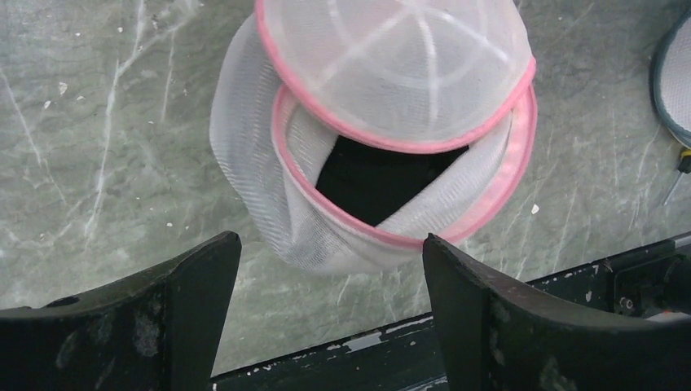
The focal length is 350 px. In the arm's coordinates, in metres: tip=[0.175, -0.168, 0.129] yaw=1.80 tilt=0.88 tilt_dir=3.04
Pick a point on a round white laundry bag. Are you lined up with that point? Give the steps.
Round white laundry bag: at (377, 59)
Going straight down, the gripper lands at: (319, 233)
Error right in the picture ≈ 0.032 m
Error up in the picture ≈ 0.085 m
Picture right, in the arm's axes = (cos(yaw), sin(yaw)) = (cos(1.80), sin(1.80)) = (-0.227, 0.974)
Picture up, in the arm's axes = (-sin(yaw), cos(yaw)) = (-0.974, -0.227)
Move = error right × picture right + error up × picture up = 0.032 × (-0.227, 0.974) + 0.085 × (-0.974, -0.227) = (-0.090, 0.012) m
New position = tip + move = (0.175, -0.168) + (-0.090, 0.012) = (0.085, -0.156) m
Distance to move = √((-0.090)² + 0.012²) = 0.091 m
Lined up (within 0.02 m)? 0.091 ≥ 0.02, so no
